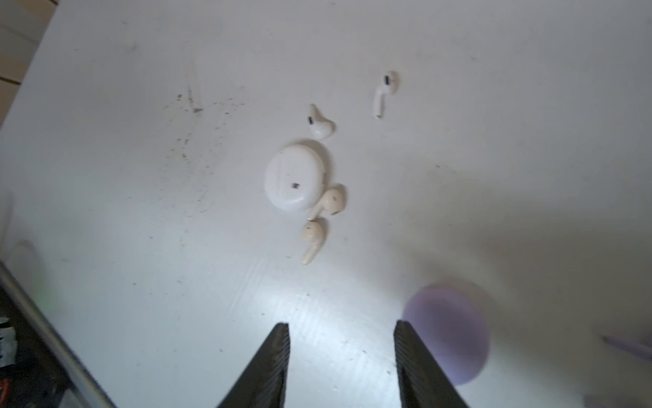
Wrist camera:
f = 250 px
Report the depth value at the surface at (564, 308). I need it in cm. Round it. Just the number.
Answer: 14
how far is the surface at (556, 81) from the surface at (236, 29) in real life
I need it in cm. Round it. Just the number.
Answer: 27
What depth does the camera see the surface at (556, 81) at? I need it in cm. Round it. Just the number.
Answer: 15
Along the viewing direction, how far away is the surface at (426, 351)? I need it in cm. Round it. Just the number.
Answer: 8
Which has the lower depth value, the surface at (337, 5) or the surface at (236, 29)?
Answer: surface at (337, 5)
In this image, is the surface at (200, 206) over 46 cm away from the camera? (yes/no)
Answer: No
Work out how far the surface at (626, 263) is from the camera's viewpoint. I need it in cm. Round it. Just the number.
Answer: 13
